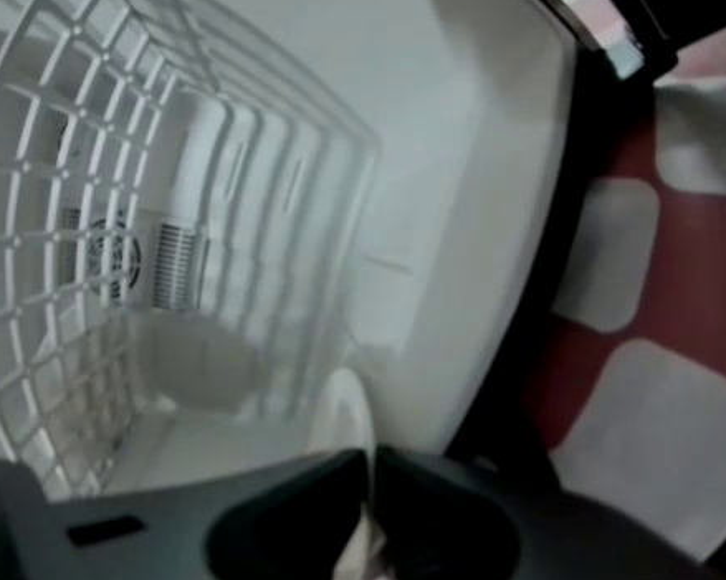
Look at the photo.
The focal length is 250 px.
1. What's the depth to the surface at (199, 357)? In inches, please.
That's 9.6 in.
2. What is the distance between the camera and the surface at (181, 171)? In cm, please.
20.6 cm, roughly.
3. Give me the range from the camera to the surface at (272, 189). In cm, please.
The surface at (272, 189) sits about 23.3 cm away.
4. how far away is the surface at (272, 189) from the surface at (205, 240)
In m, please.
Looks like 0.082 m.
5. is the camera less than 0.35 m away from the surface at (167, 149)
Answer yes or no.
yes
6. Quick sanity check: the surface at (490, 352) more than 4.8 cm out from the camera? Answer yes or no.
yes
